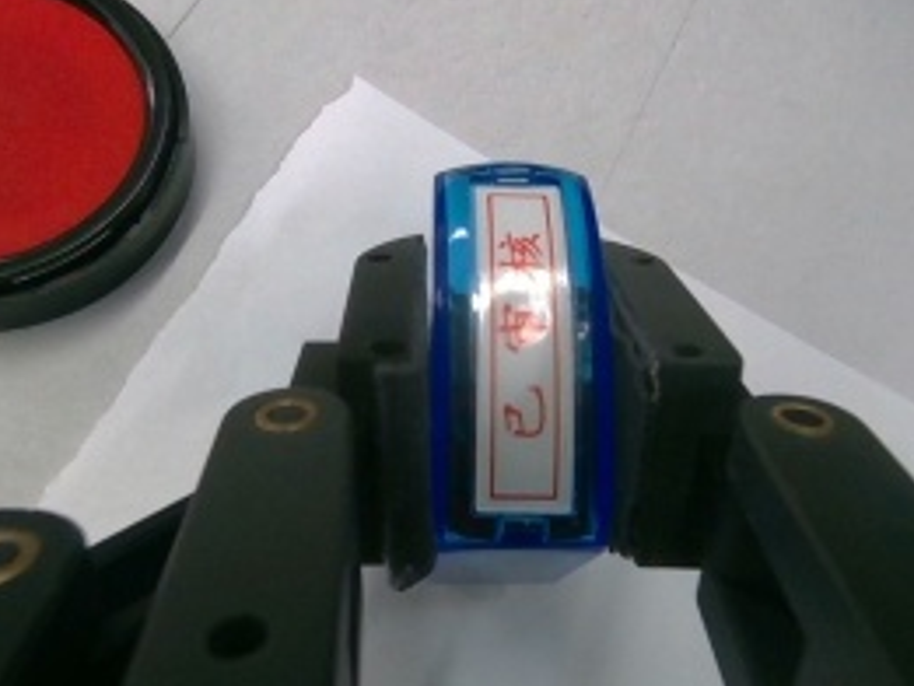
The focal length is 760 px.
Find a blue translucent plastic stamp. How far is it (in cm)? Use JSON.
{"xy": [520, 334], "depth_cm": 7.8}
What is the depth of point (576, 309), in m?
0.079
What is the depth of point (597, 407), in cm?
8.1
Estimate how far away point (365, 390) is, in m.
0.078
